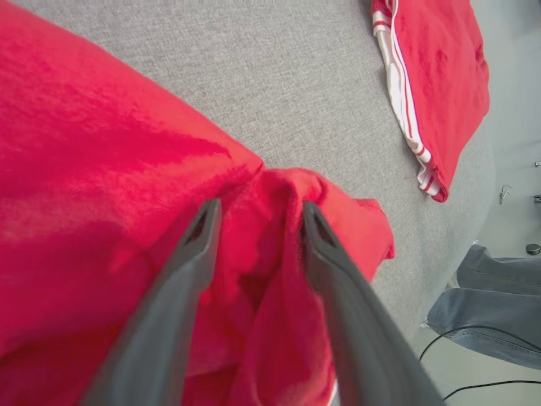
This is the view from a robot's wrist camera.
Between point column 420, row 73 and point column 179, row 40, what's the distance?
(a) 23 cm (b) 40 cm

a

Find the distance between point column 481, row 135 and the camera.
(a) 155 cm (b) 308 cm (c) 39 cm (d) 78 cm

c

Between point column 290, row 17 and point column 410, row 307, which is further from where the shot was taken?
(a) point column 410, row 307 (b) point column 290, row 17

a

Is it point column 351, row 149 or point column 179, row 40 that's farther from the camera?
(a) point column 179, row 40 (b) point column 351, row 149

b

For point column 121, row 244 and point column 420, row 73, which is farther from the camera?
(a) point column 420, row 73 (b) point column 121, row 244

a

